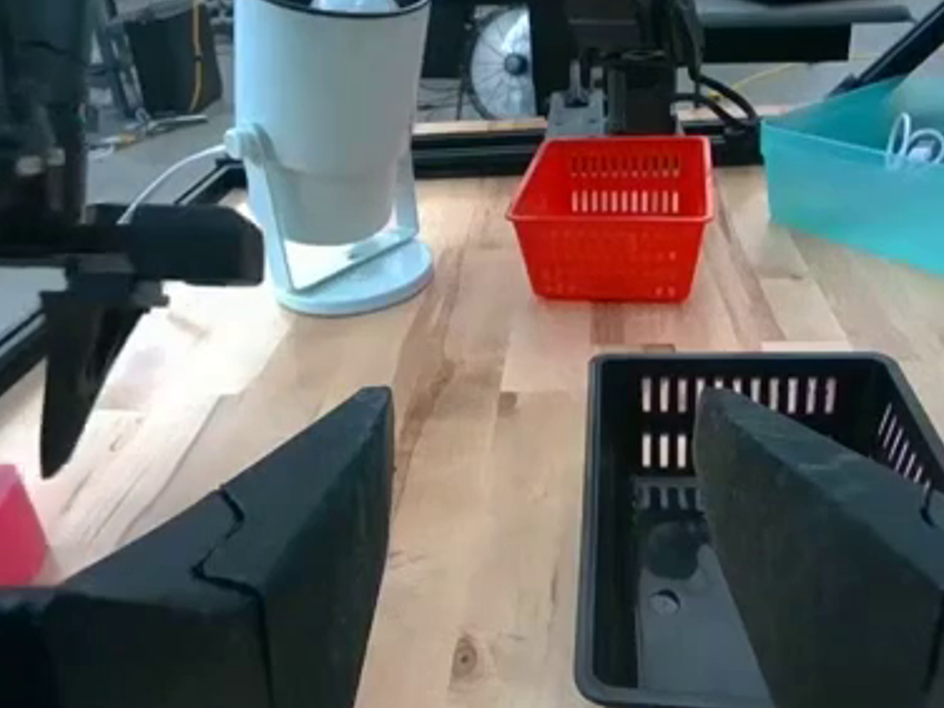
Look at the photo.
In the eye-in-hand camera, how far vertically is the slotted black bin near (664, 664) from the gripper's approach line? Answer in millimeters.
146 down

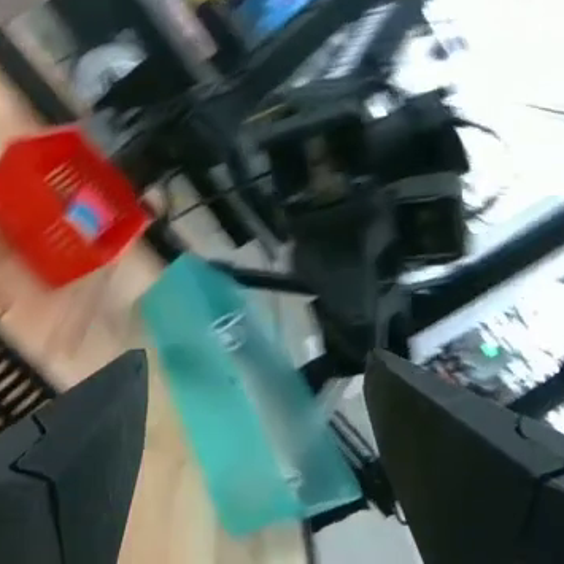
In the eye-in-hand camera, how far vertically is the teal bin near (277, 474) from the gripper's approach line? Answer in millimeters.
208 down

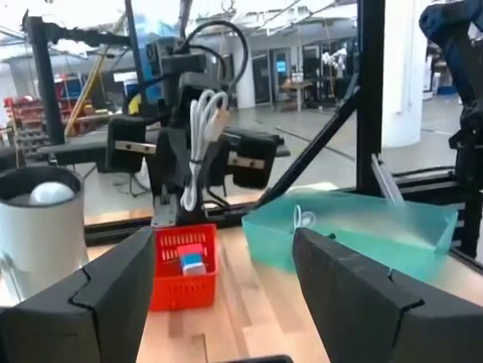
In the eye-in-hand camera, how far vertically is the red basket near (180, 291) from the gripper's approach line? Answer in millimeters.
212 down

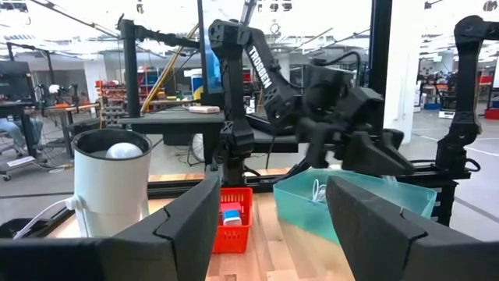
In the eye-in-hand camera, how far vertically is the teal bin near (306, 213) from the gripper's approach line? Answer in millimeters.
219 down

